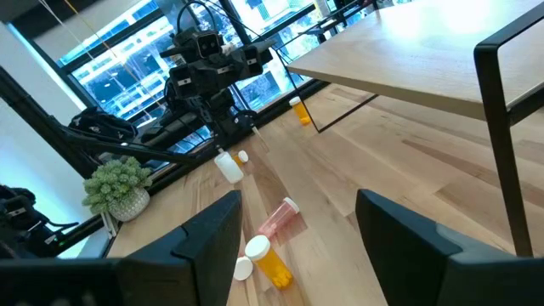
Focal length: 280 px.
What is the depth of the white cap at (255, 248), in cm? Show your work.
Physical size ≈ 2.5 cm
Edges: (248, 256), (267, 238)
Size in the image = √((267 − 248)² + (256 − 238)²) = 26 px
Distance from the camera = focal length × physical size ÷ size in the image = 280 × 2.5 ÷ 26 = 26.9 cm
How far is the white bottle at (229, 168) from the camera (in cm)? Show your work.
Physical size ≈ 6.7 cm
Edges: (219, 153), (238, 181)
Size in the image = √((238 − 219)² + (181 − 153)²) = 34 px
Distance from the camera = focal length × physical size ÷ size in the image = 280 × 6.7 ÷ 34 = 55.2 cm
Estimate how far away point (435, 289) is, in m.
0.062
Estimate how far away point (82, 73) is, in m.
2.840
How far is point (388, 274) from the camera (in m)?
0.082
